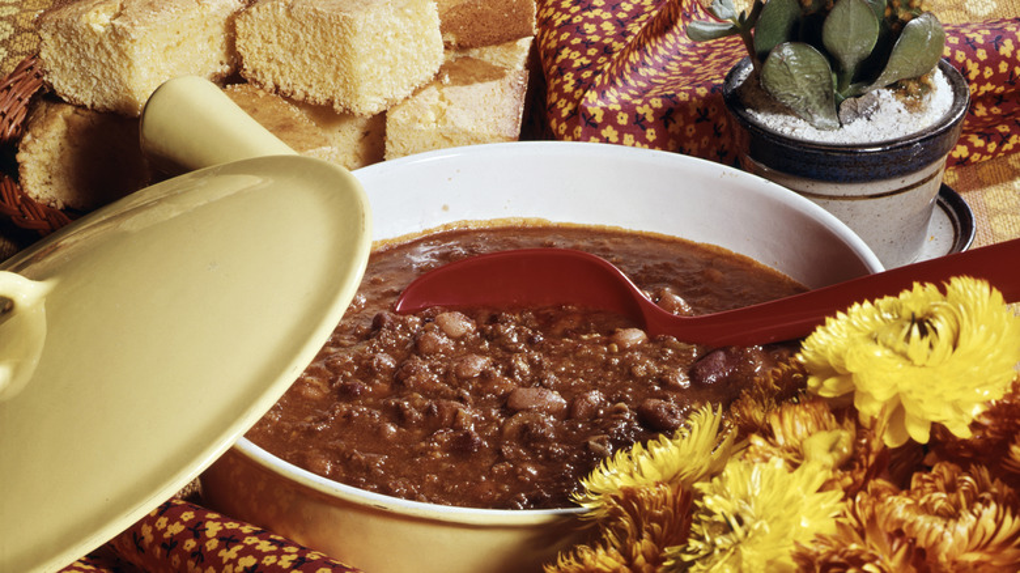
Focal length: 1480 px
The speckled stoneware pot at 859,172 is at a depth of 0.56 m.
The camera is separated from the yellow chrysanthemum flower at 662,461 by 0.37 m.
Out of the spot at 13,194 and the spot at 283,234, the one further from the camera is the spot at 13,194.
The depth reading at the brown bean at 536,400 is 0.49 m.
